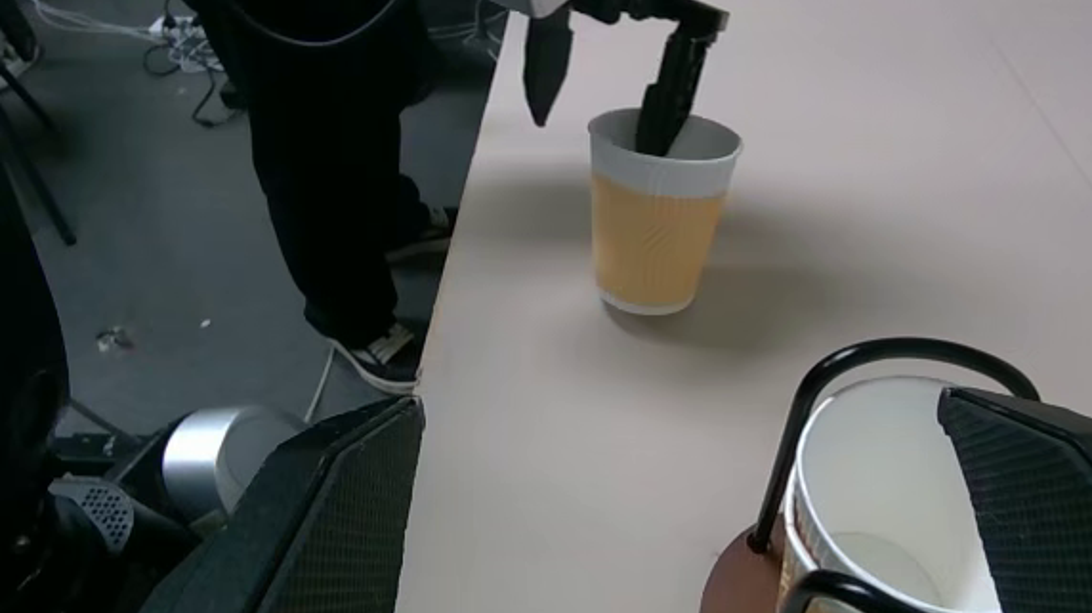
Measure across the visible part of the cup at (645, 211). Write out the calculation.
Actual size ≈ 6.0 cm
Endpoints: (594, 211), (720, 211)
Size in the image = 720 − 594 = 126 px
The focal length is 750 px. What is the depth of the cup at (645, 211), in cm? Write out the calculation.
Depth = focal length × actual size ÷ size in the image = 750 × 6.0 ÷ 126 = 35.7 cm
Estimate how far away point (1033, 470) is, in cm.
8.3
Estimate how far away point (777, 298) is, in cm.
41.0
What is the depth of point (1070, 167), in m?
0.496
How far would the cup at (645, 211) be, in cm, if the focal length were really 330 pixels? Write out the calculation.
Depth = focal length × actual size ÷ size in the image = 330 × 6.0 ÷ 126 = 15.7 cm
